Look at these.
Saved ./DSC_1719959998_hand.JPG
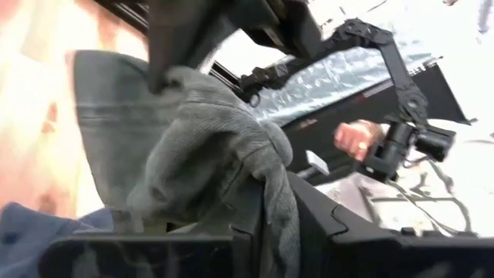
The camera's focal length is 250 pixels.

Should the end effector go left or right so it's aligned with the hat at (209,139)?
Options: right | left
left
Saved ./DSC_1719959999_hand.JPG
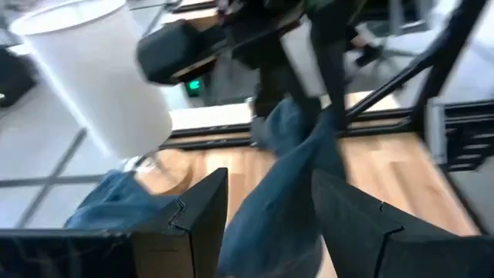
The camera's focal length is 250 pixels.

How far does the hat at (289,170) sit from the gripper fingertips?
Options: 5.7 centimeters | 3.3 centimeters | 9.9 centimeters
3.3 centimeters
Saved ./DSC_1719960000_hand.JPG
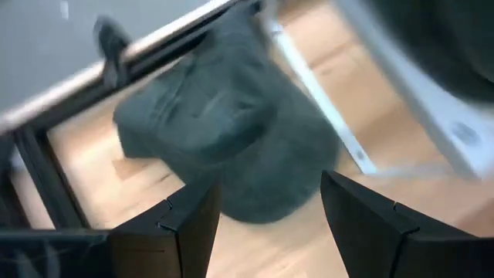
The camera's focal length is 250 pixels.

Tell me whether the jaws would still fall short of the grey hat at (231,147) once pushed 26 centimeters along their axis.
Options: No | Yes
No
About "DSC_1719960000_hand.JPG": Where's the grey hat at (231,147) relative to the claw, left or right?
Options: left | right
left
